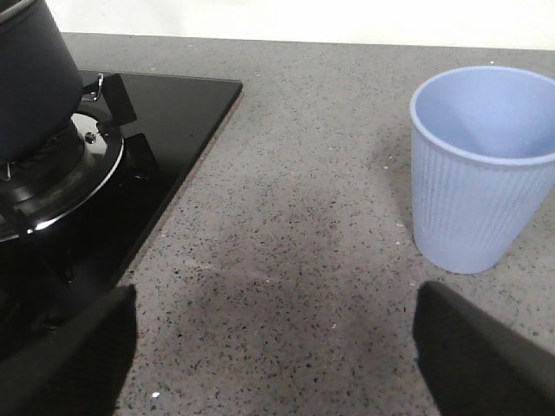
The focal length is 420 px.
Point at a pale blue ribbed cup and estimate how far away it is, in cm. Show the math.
Pixel: (484, 119)
Endpoints: (482, 67), (482, 270)
Span in pixels = 270 - 67 = 203 px
Physical span: about 12.2 cm
Depth = focal length * physical span / span in pixels = 420 * 12.2 / 203 = 25.2 cm
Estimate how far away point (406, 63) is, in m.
0.455
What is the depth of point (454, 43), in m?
0.479
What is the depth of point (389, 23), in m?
0.483
